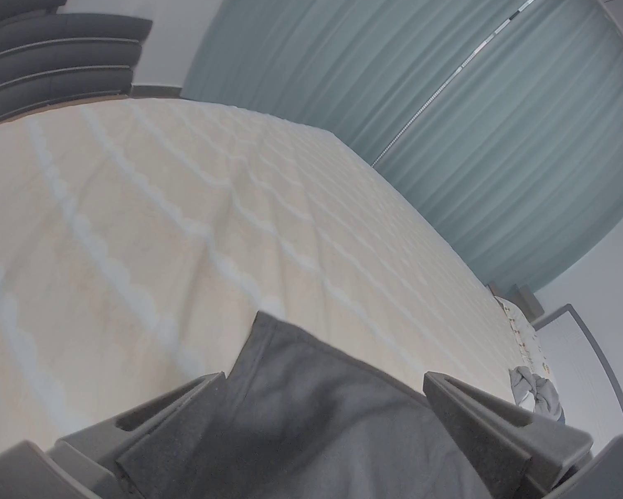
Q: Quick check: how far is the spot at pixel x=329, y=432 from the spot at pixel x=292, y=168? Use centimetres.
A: Approximately 42.0 cm.
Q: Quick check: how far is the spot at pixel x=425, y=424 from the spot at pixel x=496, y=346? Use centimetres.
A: Approximately 62.1 cm.
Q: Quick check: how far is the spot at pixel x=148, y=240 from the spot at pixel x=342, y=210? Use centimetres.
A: Approximately 33.6 cm.
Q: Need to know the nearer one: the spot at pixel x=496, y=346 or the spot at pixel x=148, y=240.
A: The spot at pixel x=148, y=240.
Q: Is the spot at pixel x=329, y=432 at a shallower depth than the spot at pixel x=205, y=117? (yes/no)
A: Yes.
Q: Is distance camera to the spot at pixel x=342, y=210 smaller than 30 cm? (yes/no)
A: No.
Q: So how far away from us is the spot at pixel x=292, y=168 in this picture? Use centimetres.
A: Approximately 41.9 cm.
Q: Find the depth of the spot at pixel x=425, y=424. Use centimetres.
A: Approximately 16.1 cm.
